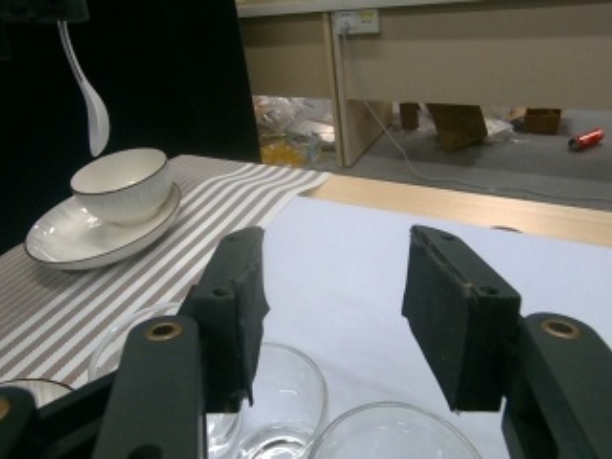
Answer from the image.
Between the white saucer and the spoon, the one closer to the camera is the spoon.
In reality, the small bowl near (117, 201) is 0.104 m wide.
